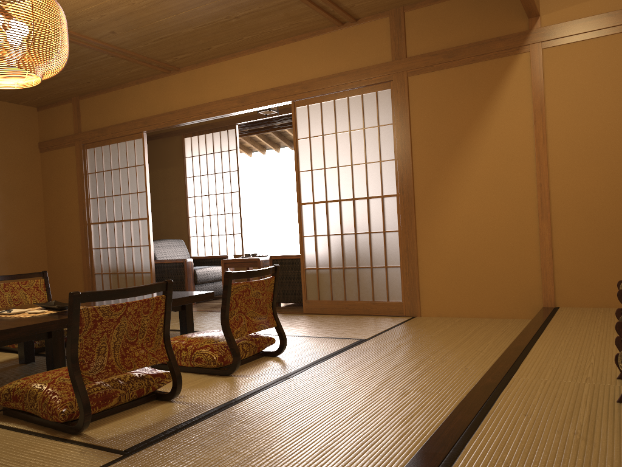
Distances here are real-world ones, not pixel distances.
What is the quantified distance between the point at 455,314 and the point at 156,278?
361 centimetres

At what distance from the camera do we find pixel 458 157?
13.7 feet

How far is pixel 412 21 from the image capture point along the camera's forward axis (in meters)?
4.30

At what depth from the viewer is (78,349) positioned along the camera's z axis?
2052mm

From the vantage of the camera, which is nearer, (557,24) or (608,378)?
(608,378)

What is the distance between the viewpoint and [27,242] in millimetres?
6541

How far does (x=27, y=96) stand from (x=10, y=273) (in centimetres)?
207

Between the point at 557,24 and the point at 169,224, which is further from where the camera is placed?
the point at 169,224

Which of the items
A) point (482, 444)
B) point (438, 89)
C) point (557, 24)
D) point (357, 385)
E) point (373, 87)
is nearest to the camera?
point (482, 444)

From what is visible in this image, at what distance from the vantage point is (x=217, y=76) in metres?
5.30

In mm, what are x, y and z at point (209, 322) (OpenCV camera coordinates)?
(-886, 685, 4717)

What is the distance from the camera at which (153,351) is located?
233 centimetres

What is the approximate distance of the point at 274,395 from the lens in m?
2.41

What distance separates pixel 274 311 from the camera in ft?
10.4

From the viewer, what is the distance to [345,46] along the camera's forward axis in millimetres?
4601

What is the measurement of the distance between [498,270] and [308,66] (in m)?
2.40

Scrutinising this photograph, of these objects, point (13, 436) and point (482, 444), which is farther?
point (13, 436)

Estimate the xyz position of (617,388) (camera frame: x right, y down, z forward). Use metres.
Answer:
(1.10, 0.52, 1.93)

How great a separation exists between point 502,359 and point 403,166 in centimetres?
225

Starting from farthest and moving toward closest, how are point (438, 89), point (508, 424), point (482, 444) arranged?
point (438, 89), point (508, 424), point (482, 444)

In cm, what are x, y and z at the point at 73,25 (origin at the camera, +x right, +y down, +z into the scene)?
(-191, -175, 433)

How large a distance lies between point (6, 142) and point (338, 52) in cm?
423

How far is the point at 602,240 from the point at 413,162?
1.48 metres
